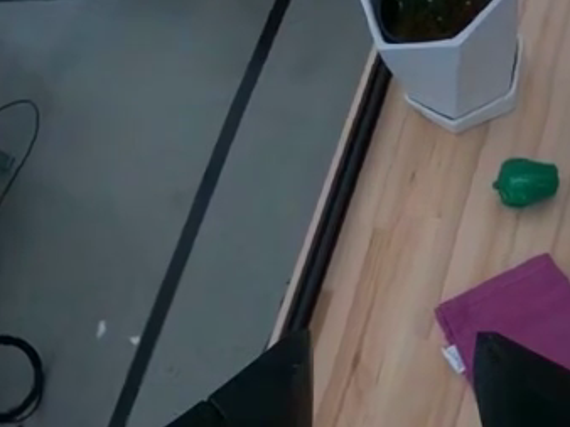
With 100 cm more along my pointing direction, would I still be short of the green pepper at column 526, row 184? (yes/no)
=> No
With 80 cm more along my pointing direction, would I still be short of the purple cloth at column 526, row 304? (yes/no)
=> No
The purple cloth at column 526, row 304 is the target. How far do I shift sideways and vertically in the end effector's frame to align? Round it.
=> 6 in right / 6 in down
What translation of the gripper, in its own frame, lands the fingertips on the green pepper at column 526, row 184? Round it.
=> 6 in right / 2 in down / 16 in forward
